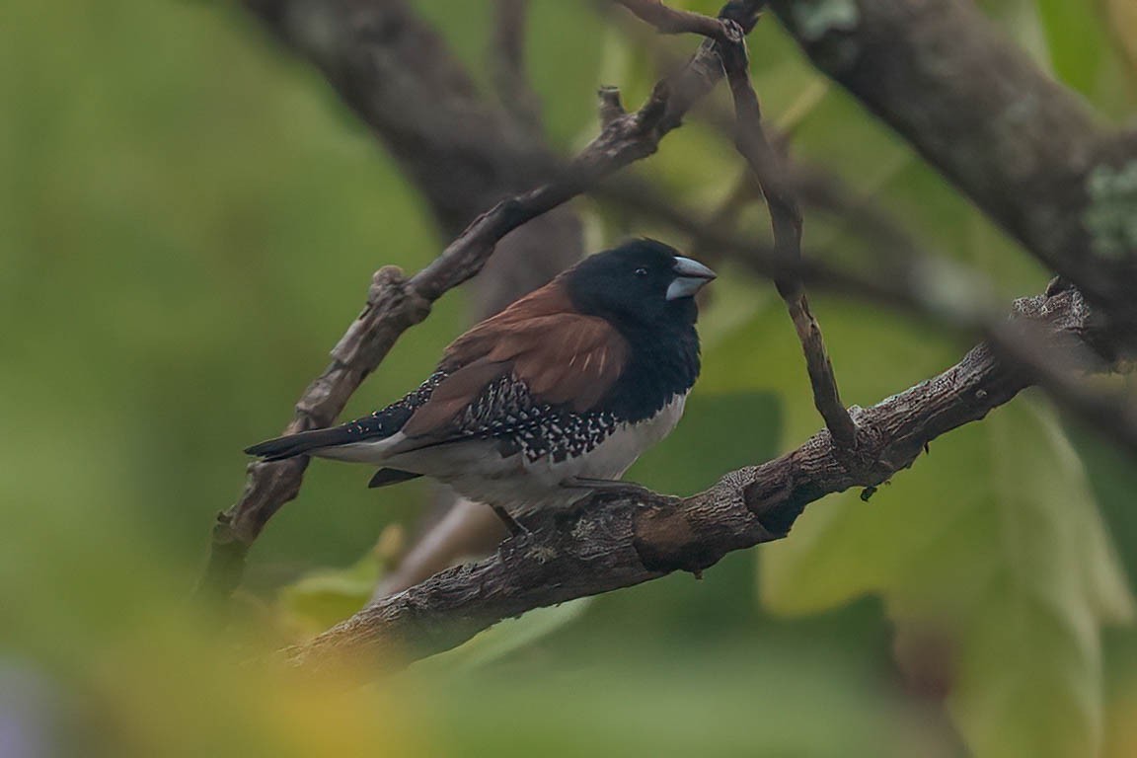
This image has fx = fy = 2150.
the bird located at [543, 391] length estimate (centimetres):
9.2
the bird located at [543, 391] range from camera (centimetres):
40.4
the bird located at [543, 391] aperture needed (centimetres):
3.8
